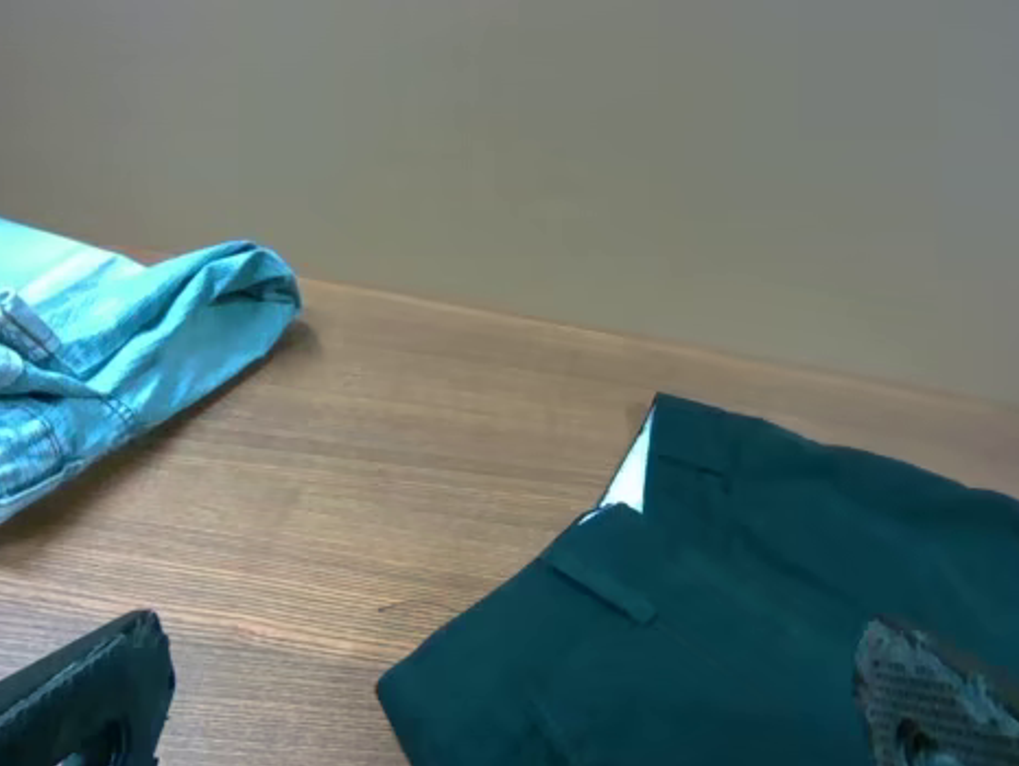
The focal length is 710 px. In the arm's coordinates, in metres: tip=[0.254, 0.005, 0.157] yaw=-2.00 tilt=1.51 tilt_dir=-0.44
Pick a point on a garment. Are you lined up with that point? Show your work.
Garment: pixel (16, 349)
Going straight down, the gripper lands: below the image
Error right in the image ≈ -0.205 m
Error up in the image ≈ 0.212 m
Image right, in the arm's axes = (cos(yaw), sin(yaw)) = (cos(-2.00), sin(-2.00)) = (-0.416, -0.909)
Image up, in the arm's axes = (-sin(yaw), cos(yaw)) = (0.909, -0.416)
Move = error right × image right + error up × image up = -0.205 × (-0.416, -0.909) + 0.212 × (0.909, -0.416) = (0.278, 0.098) m
Target = tip + move = (0.254, 0.005) + (0.278, 0.098) = (0.532, 0.103) m
Distance to move = √(0.278² + 0.098²) = 0.295 m
Lined up (within 0.02 m)? 0.295 ≥ 0.02, so no
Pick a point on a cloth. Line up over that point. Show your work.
Cloth: pixel (646, 666)
Going straight down, the gripper lands: below the image
Error right in the image ≈ 0.090 m
Error up in the image ≈ 0.146 m
Image right, in the arm's axes = (cos(yaw), sin(yaw)) = (cos(-2.00), sin(-2.00)) = (-0.416, -0.909)
Image up, in the arm's axes = (-sin(yaw), cos(yaw)) = (0.909, -0.416)
Move = error right × image right + error up × image up = 0.090 × (-0.416, -0.909) + 0.146 × (0.909, -0.416) = (0.095, -0.143) m
Target = tip + move = (0.254, 0.005) + (0.095, -0.143) = (0.349, -0.138) m
Distance to move = √(0.095² + (-0.143)²) = 0.172 m
Lined up to begin with (within 0.02 m)? 0.172 ≥ 0.02, so no
